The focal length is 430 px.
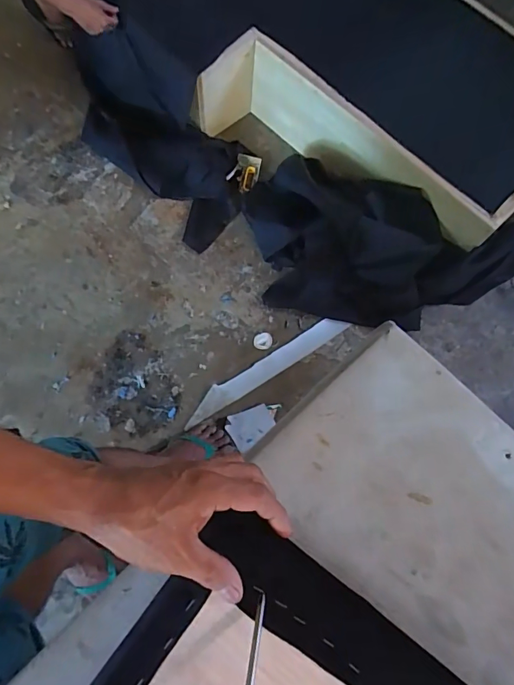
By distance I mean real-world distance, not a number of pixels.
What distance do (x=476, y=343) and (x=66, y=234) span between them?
4.429ft

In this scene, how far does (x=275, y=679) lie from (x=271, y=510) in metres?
0.111

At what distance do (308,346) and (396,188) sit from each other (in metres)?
0.558

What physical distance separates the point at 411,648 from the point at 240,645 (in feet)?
0.424

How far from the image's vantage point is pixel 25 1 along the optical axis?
5.249 ft

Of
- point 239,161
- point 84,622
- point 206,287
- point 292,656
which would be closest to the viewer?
point 292,656

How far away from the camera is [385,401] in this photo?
0.424 metres

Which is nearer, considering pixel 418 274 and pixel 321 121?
pixel 418 274

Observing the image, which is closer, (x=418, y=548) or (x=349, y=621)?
(x=349, y=621)

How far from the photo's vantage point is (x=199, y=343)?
1.314 m

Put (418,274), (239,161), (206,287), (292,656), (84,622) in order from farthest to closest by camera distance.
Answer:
1. (239,161)
2. (206,287)
3. (418,274)
4. (84,622)
5. (292,656)

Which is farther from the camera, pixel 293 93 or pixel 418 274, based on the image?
pixel 293 93

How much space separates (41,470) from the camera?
29.5cm

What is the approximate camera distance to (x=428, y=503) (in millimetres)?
400

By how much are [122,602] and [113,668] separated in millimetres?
60

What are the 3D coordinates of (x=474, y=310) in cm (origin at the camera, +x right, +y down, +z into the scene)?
(70.2, -10.6, 138.5)

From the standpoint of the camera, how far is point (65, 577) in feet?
3.312

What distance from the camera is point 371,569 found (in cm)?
37.9

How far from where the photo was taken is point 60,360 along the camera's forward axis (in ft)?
4.194

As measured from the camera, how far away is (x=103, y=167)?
147.9 cm

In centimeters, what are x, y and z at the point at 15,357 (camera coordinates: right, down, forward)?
(-70.7, 4.4, 127.9)

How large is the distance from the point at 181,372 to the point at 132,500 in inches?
38.86

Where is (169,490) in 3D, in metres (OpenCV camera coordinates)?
(-0.062, 0.104, 0.307)
